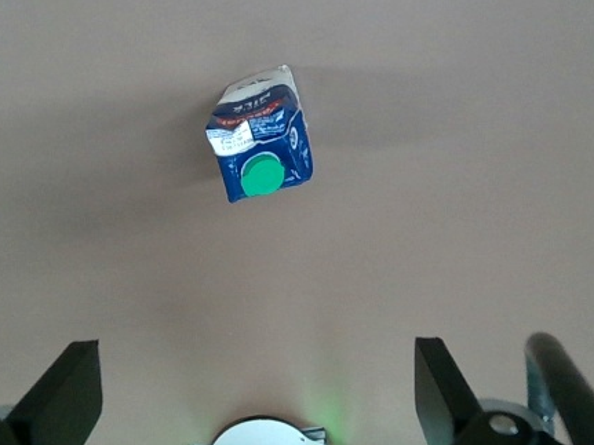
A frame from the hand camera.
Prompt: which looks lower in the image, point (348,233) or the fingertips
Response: The fingertips are lower in the image.

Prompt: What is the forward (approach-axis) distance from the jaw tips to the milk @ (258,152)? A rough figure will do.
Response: 10 in in the pointing direction.

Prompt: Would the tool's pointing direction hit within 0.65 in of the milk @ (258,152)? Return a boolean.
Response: False

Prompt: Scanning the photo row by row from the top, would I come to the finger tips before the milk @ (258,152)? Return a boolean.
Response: False.

